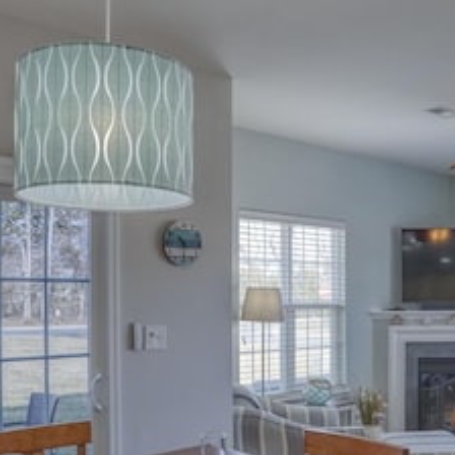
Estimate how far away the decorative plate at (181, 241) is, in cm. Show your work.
Edges: (180, 222), (180, 266)
Actual span: about 23.3 cm
Span in pixels = 266 - 222 = 44 px
Focal length: about 640 px
Distance from the camera = focal length * actual span / span in pixels = 640 * 23.3 / 44 = 338.9 cm
